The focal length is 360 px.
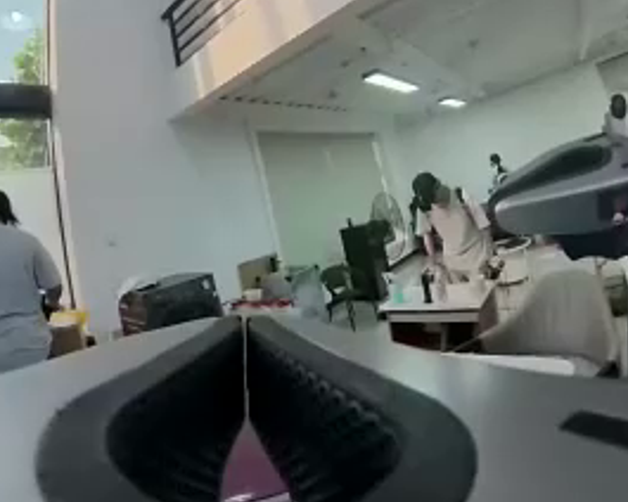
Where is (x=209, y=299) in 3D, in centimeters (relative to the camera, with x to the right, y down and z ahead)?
(-76.1, 38.3, 266.3)

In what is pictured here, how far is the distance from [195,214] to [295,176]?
1.780 metres

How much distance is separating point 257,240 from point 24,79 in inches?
122.35

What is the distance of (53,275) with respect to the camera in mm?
1459

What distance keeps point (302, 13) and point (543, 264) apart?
437.4 cm

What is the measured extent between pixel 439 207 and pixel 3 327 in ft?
8.350

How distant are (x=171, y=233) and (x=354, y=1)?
2684 millimetres

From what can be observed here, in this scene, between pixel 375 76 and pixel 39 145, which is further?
pixel 375 76

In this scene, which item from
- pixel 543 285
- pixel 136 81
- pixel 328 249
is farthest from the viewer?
pixel 328 249

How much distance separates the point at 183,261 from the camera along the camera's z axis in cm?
351.7

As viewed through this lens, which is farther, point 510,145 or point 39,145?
point 510,145

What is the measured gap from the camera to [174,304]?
243.8cm

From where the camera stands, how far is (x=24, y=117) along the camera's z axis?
244.1cm

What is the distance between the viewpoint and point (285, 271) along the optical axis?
433.8 centimetres

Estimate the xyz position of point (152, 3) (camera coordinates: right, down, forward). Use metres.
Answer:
(-1.814, -2.800, 3.148)

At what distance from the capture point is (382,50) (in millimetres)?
3217

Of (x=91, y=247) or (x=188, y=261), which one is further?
(x=188, y=261)

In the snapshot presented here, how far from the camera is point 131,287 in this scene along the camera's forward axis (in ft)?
7.889

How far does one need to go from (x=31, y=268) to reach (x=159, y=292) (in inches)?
41.75

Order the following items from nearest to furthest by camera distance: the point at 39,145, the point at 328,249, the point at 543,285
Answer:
the point at 543,285 → the point at 39,145 → the point at 328,249

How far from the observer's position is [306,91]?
433.7cm

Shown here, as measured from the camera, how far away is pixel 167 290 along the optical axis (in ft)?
7.898

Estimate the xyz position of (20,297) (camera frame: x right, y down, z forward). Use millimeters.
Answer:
(-1245, 283, 1285)
